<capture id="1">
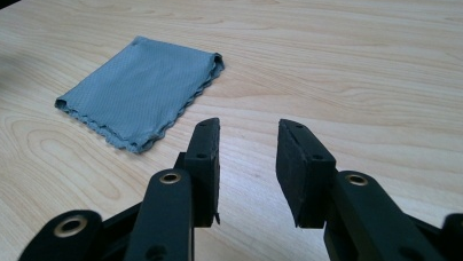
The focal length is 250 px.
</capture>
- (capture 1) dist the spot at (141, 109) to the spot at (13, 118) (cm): 13.1
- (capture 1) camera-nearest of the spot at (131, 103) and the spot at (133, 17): spot at (131, 103)
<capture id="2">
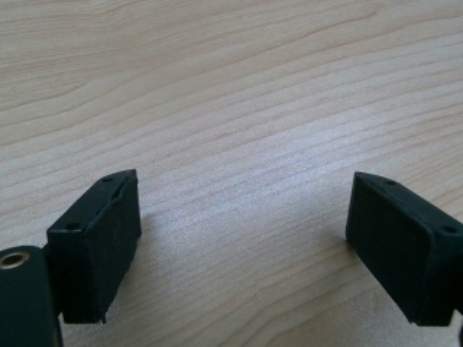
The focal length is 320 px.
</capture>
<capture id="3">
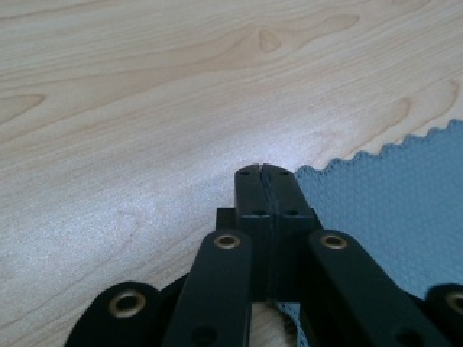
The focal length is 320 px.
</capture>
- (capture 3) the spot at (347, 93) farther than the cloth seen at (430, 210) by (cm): 2.2
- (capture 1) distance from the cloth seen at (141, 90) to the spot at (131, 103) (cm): 1.9
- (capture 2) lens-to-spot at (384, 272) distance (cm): 8.0
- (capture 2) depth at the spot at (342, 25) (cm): 16.8
